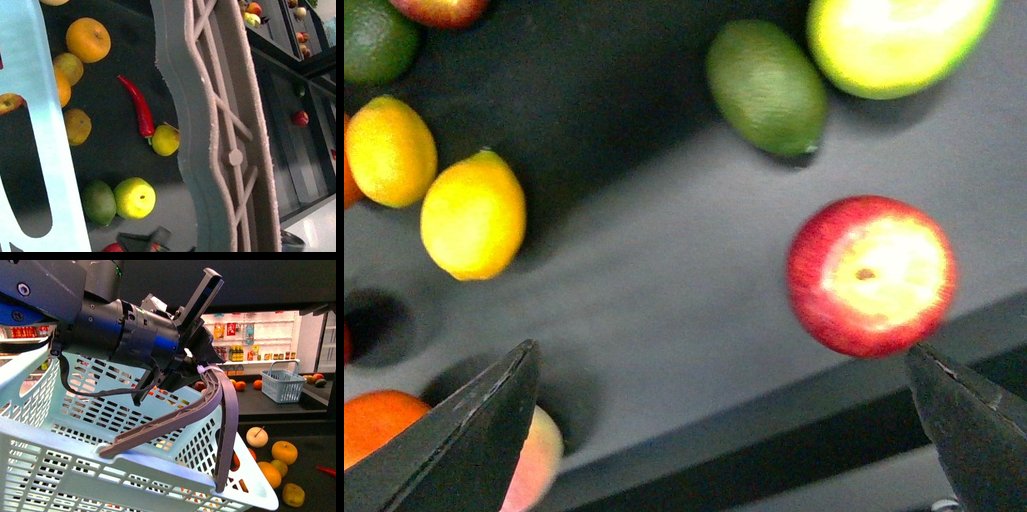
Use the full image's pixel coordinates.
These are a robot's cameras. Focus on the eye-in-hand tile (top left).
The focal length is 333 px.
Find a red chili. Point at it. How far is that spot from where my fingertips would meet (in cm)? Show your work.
Where the fingertips would meet: at (232, 241), depth ≈ 10.2 cm
Red chili: at (138, 105), depth ≈ 71.3 cm
Forward = object depth − fingertip depth = 71.3 − 10.2 = 61.1 cm
Right of the fingertips ≈ -14.8 cm
Down from the fingertips ≈ -16.2 cm
Total distance = √(forward² + right² + down²) = √(61.1² + (-14.8)² + (-16.2)²) = 64.9 cm
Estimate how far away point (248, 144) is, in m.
0.073
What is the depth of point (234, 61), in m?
0.072
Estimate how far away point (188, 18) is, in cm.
6.7
